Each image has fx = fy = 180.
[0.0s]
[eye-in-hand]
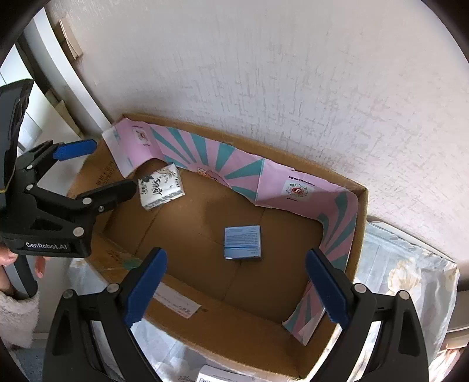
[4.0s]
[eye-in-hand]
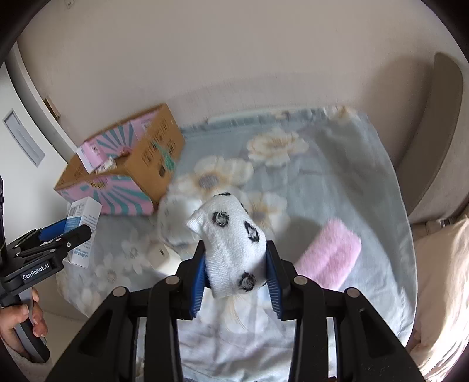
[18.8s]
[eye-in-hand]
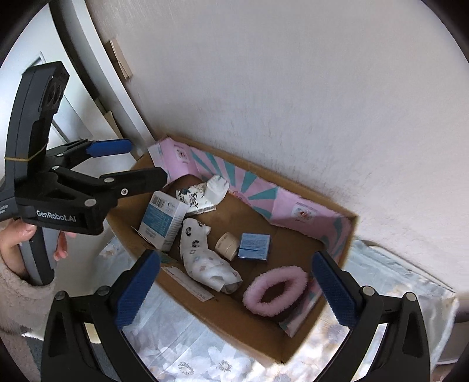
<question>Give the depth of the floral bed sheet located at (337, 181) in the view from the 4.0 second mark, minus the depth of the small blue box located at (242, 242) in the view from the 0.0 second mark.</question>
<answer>1.8 inches</answer>
